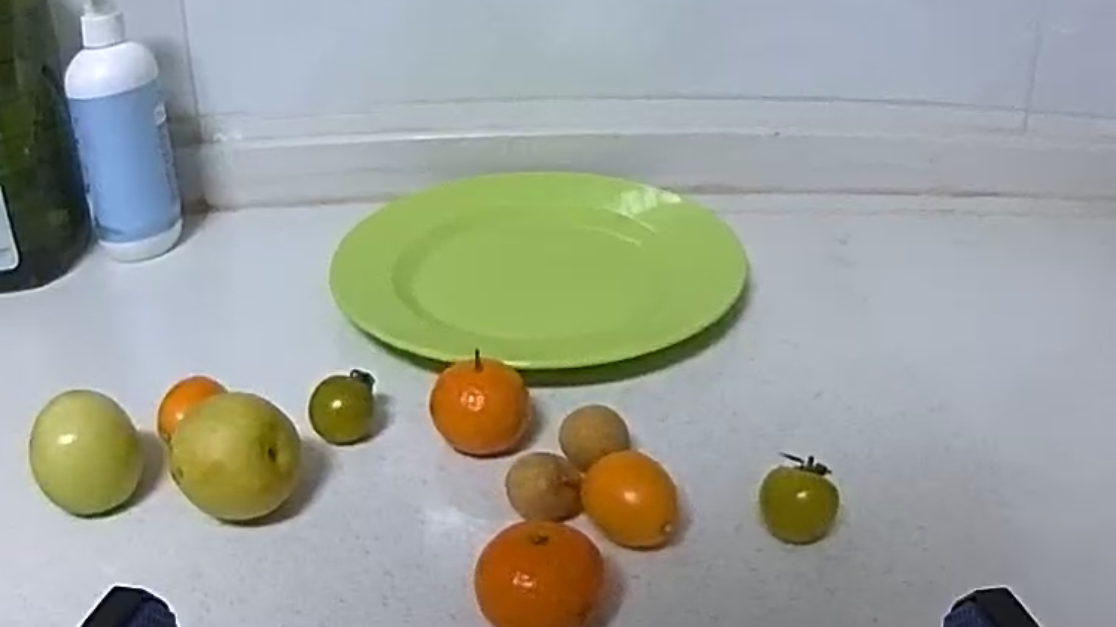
| distance between the smooth orange at (631,499) and the round pale-green apple at (87,452) | 211 mm. |
| the stemmed mandarin at (482,410) width | 40 mm. |
| closer: the largest mandarin at (541,581) or the smooth orange at (631,499) | The largest mandarin. |
| Euclidean distance the lumpier yellow-green pear-like fruit at (236,454) to the green plate at (541,273) | 227 mm. |
| the lumpier yellow-green pear-like fruit at (236,454) compared to the dark green cherry tomato at (343,407), nearer | The lumpier yellow-green pear-like fruit. |
